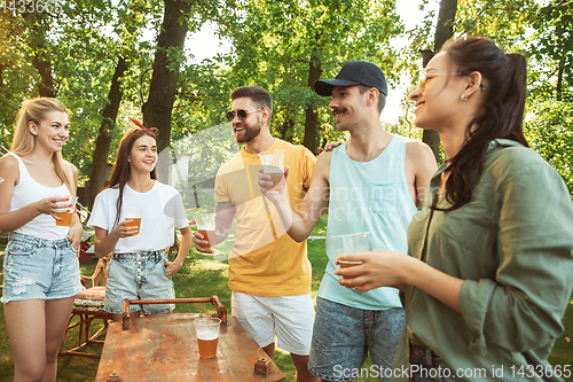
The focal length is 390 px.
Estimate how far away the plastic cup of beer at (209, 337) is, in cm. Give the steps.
Edges: (207, 316), (207, 358)
Actual size ≈ 24.0 cm
Size in pixels = 358 − 316 = 42 px
Distance from the camera = focal length × actual size ÷ size in pixels = 390 × 24.0 ÷ 42 = 222.9 cm
